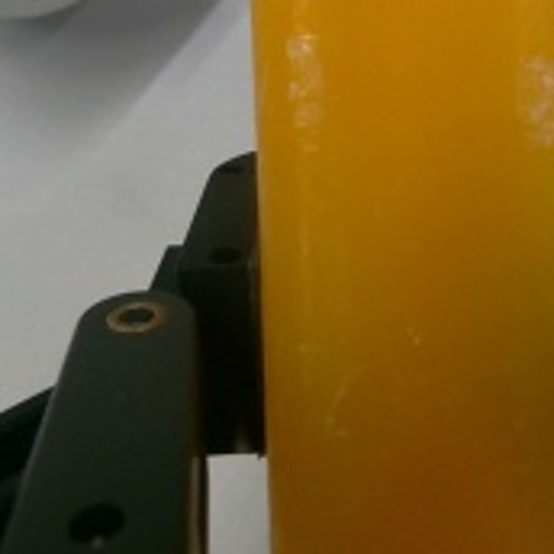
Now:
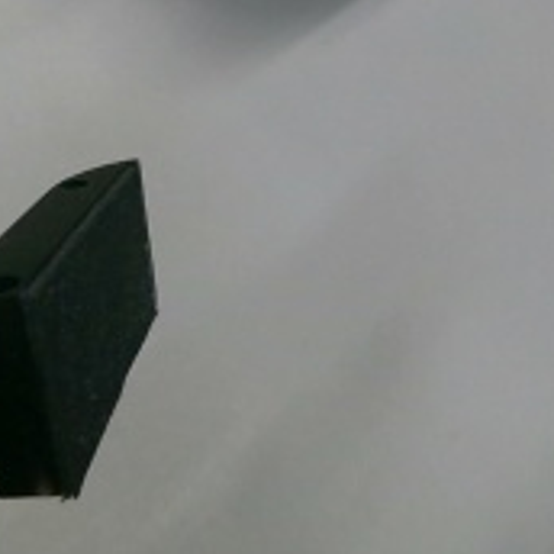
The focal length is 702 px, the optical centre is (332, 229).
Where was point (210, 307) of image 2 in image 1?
hidden
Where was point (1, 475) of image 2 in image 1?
on the gripper
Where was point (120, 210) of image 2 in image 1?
on the gripper
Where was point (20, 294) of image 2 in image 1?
on the gripper
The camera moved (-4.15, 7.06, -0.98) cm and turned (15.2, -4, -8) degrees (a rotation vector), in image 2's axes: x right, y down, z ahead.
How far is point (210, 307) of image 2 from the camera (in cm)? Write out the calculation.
Match in image 1: hidden, so can't triangulate
Depth: about 18.7 cm
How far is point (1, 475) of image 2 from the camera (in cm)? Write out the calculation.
Match in image 1: it moves with the camera, so can't triangulate
Depth: about 7.8 cm
